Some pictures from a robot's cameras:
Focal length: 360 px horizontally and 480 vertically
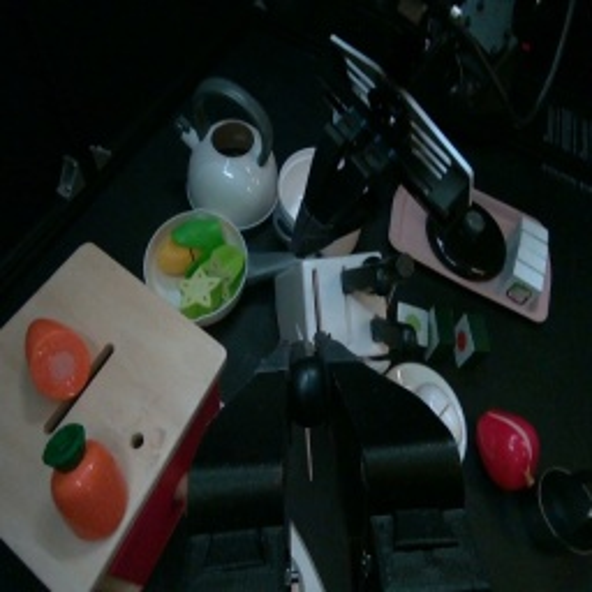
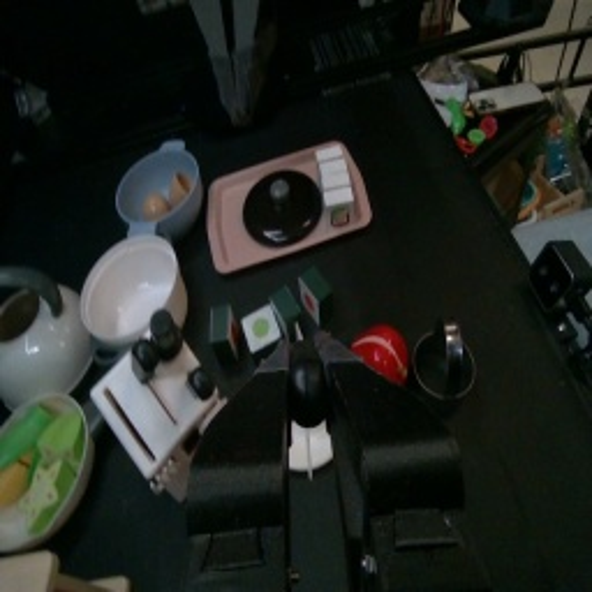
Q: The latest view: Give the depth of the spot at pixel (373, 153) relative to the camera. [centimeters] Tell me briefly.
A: Approximately 53.5 cm.
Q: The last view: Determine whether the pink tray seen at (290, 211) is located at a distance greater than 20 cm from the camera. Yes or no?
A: Yes.
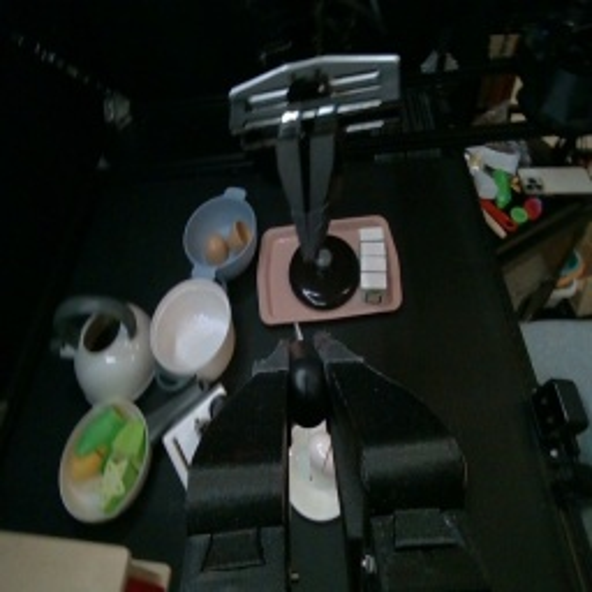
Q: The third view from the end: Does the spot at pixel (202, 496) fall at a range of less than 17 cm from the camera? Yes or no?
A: Yes.
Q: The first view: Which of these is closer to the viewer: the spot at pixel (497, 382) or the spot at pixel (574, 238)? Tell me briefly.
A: the spot at pixel (497, 382)
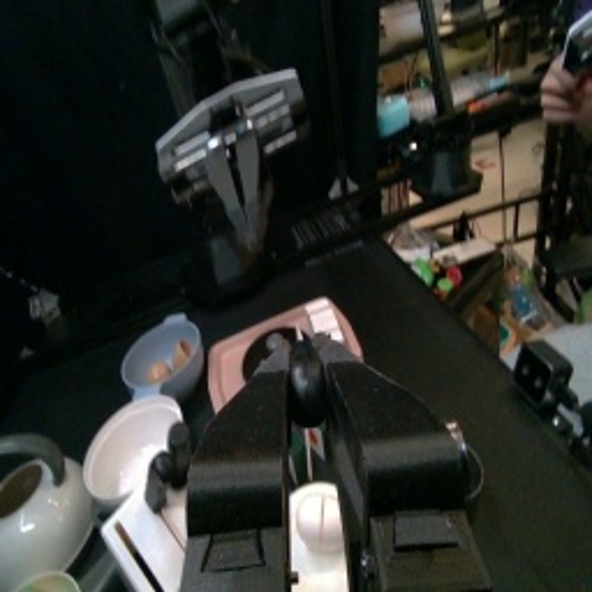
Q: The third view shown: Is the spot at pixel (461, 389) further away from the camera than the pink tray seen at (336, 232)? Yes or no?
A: No.
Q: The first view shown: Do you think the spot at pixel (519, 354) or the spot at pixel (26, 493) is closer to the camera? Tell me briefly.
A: The spot at pixel (26, 493) is closer.
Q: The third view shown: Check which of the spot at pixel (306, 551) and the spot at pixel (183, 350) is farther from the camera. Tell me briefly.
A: The spot at pixel (183, 350).
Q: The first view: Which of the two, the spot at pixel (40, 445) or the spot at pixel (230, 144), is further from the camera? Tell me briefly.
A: It would be the spot at pixel (230, 144).
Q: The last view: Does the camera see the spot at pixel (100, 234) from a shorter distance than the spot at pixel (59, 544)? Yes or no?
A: No.
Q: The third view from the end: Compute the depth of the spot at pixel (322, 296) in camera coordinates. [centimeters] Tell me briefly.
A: Estimated at 38.6 cm.
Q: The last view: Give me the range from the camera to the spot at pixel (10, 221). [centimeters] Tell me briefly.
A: Maybe 69.9 cm.
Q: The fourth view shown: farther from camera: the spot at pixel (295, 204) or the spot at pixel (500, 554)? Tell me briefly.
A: I'd go with the spot at pixel (295, 204).
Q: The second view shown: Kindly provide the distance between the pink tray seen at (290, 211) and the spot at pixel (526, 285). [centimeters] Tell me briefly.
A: 28.6 cm or so.
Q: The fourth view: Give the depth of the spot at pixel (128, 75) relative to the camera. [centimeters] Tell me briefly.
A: Roughly 66.2 cm from the viewpoint.
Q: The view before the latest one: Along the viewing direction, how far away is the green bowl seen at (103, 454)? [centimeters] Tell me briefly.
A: Roughly 44.1 cm from the viewpoint.
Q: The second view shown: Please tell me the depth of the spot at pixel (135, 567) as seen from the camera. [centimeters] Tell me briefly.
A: It's roughly 31.9 cm from the lens.
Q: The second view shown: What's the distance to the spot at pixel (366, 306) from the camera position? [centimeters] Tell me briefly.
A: The spot at pixel (366, 306) sits about 41.6 cm away.
